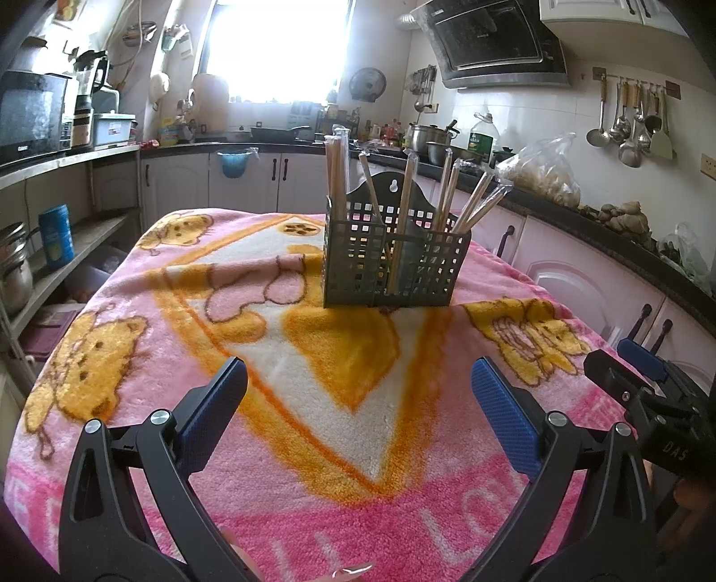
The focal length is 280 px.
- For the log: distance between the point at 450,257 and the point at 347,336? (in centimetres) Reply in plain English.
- About 16.2 cm, straight-line.
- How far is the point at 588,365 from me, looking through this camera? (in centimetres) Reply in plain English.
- About 11.8 cm from the camera.
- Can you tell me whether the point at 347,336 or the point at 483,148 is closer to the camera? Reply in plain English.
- Going with the point at 347,336.
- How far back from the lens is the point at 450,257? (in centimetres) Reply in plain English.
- Roughly 33.3 cm.
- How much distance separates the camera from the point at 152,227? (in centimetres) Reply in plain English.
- Estimated at 46.4 cm.
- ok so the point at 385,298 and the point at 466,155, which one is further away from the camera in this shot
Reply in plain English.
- The more distant is the point at 466,155.
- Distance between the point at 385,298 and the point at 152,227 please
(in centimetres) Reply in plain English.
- The distance is about 51.1 cm.
